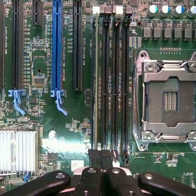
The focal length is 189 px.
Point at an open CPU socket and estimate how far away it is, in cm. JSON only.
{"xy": [171, 100], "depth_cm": 19.4}
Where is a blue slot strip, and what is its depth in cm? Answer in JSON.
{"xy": [56, 43], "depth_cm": 19.0}
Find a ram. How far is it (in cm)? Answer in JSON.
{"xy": [96, 79], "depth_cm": 17.4}
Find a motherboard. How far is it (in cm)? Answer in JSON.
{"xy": [62, 143], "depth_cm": 19.7}
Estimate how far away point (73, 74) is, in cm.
19.2
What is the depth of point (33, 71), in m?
0.196
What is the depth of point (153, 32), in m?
0.192
